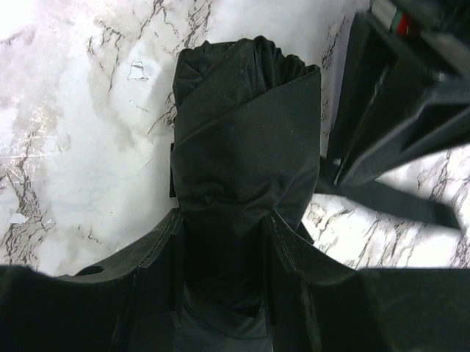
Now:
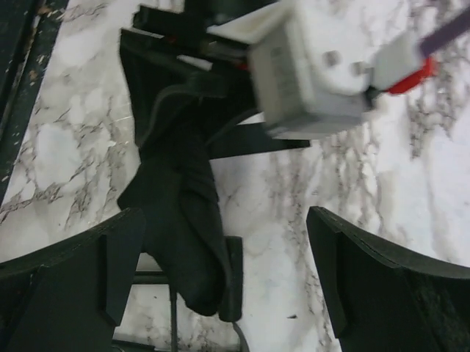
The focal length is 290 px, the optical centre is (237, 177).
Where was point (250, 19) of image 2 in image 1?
out of view
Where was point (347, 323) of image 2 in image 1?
on the gripper
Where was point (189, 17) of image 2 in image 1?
moved
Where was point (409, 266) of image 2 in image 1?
on the gripper
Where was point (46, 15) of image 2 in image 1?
out of view
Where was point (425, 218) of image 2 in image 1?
out of view
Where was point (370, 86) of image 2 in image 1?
moved
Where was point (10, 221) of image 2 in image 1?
out of view
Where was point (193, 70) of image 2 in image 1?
moved
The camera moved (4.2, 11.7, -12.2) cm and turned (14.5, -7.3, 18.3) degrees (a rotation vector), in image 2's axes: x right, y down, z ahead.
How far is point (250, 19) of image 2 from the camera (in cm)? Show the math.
Same point in image 1: out of view, so can't triangulate
Estimated depth ≈ 12.3 cm
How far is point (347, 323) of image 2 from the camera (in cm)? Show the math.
Same point in image 1: it moves with the camera, so can't triangulate
Estimated depth ≈ 9.8 cm
